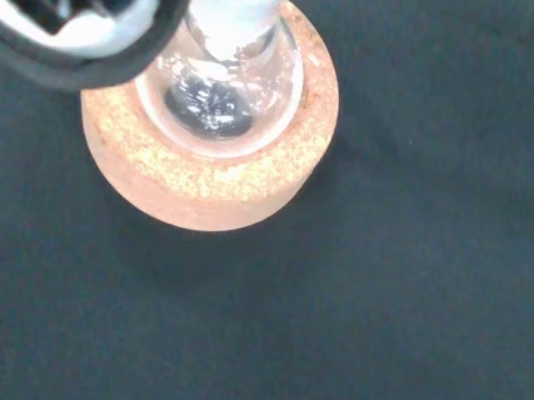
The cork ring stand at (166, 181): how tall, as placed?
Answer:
30 mm
